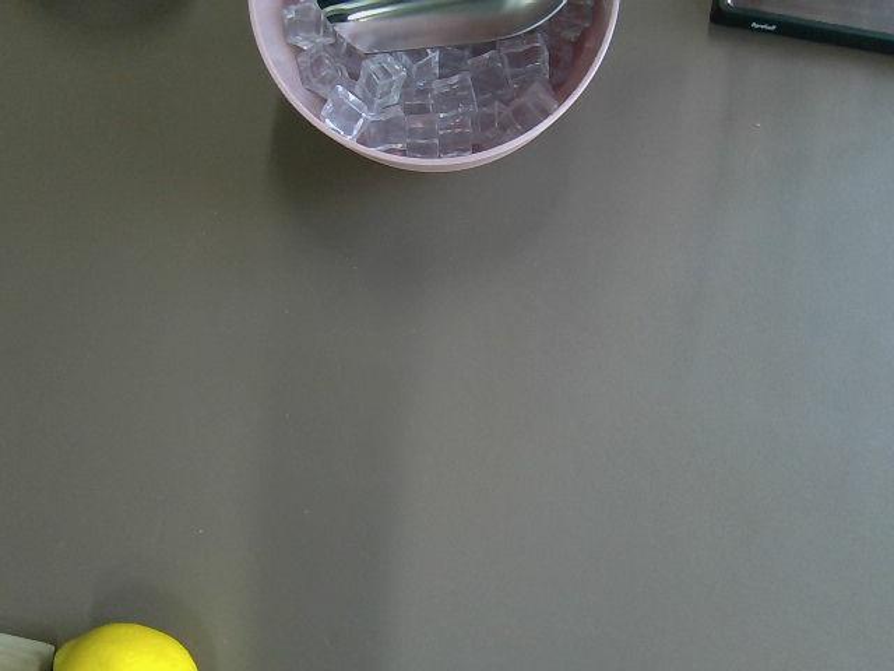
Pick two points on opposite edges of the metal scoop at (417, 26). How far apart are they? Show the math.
Actual size ≈ 11.6 cm
Opposite edges: (334, 26), (537, 26)
Size in pixels = 537 − 334 = 203 px
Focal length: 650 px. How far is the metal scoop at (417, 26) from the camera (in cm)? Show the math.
Depth = focal length × actual size ÷ size in pixels = 650 × 11.6 ÷ 203 = 37.1 cm
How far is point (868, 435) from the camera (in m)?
0.419
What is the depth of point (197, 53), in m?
0.446
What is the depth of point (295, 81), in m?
0.360
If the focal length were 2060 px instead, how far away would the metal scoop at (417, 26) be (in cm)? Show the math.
Depth = focal length × actual size ÷ size in pixels = 2060 × 11.6 ÷ 203 = 117.7 cm
